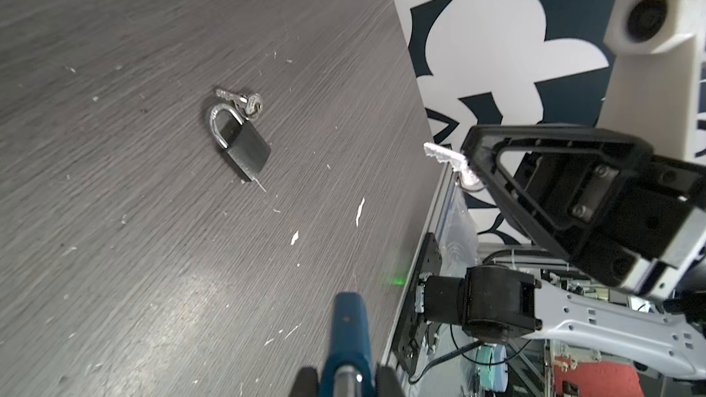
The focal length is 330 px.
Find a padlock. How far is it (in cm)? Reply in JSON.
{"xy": [249, 151], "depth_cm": 23.7}
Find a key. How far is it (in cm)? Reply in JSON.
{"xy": [249, 103], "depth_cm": 24.8}
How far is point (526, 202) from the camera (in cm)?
17.1
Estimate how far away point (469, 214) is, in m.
0.770
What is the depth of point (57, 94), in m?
0.157
